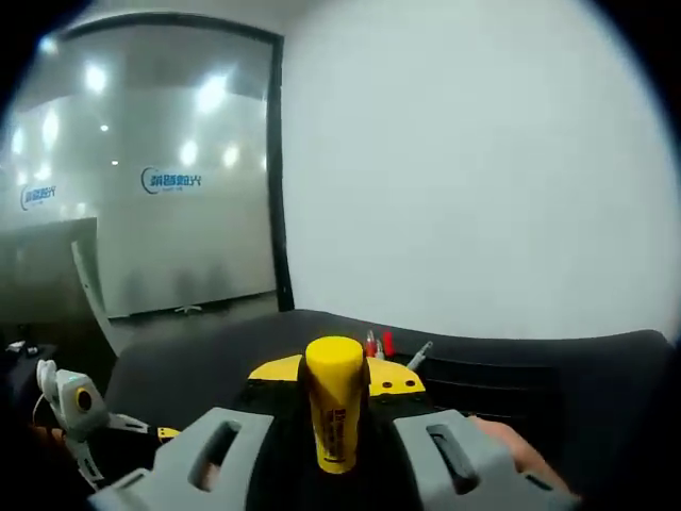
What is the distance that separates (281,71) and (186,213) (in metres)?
0.880

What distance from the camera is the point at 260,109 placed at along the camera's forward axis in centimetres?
85.6

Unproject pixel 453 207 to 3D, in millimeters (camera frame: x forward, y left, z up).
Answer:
(432, -248, 102)

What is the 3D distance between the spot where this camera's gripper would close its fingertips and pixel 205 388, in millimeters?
357

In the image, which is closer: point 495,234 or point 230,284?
point 495,234

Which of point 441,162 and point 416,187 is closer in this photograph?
point 441,162

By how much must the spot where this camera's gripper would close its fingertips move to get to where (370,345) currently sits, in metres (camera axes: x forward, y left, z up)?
(0.118, -0.026, -0.051)

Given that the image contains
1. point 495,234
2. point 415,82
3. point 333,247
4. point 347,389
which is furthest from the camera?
point 333,247

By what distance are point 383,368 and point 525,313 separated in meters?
0.436

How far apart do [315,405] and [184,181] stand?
0.854 meters

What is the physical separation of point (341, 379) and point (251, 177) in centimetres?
91.4

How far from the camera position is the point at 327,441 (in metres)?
0.100

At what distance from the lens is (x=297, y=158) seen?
0.815 m

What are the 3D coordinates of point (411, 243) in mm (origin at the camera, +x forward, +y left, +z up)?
(520, -174, 27)

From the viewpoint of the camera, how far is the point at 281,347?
0.503m

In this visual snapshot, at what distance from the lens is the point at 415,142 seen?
0.471 m

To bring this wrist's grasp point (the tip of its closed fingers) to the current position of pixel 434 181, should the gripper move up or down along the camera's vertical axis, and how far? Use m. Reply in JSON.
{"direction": "up", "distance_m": 0.219}

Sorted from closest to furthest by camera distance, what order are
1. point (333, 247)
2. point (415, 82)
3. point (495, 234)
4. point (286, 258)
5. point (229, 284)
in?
1. point (495, 234)
2. point (415, 82)
3. point (333, 247)
4. point (229, 284)
5. point (286, 258)

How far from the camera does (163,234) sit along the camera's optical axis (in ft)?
1.987

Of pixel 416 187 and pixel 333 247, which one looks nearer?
pixel 416 187

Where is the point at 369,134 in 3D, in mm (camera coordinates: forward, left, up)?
(564, -88, 336)

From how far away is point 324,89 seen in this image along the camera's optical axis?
67.0 centimetres

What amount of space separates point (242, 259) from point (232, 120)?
1.978 feet

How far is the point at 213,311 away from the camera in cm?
72.6

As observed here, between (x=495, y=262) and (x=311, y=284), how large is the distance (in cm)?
61.2

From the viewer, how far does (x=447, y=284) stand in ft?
1.515

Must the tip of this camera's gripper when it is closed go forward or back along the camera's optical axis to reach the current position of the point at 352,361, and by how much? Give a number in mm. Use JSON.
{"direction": "back", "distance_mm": 31}
